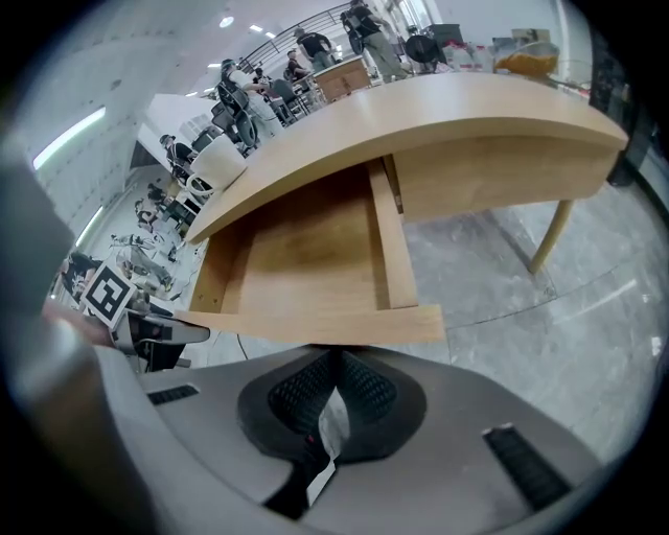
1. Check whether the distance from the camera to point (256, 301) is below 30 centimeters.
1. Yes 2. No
1
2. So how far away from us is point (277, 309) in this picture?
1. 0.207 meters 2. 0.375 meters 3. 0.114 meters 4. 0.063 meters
1
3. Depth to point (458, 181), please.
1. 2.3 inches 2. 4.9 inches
2
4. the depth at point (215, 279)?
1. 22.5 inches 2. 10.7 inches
2
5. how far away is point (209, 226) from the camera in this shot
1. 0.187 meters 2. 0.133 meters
1
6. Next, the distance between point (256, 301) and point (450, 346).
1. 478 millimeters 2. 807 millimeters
1
